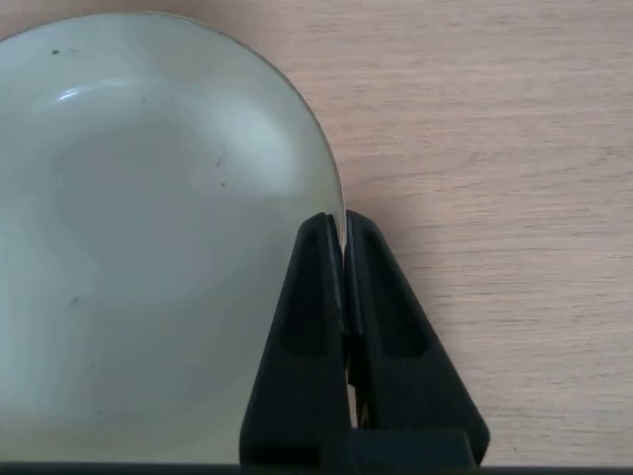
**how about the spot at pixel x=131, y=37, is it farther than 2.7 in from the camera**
Yes

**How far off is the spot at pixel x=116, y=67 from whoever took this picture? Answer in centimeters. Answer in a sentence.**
The spot at pixel x=116, y=67 sits 14.6 cm from the camera.

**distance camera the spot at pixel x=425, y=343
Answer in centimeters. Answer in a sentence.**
The spot at pixel x=425, y=343 sits 8.4 cm from the camera.

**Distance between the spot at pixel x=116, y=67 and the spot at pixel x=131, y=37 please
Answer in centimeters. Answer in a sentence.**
As the crow flies, the spot at pixel x=116, y=67 to the spot at pixel x=131, y=37 is 1.1 cm.

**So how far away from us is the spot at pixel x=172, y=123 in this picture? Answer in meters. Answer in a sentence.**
The distance from the camera to the spot at pixel x=172, y=123 is 0.150 m.

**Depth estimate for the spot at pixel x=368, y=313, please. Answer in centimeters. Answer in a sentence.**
The spot at pixel x=368, y=313 sits 9.1 cm from the camera.

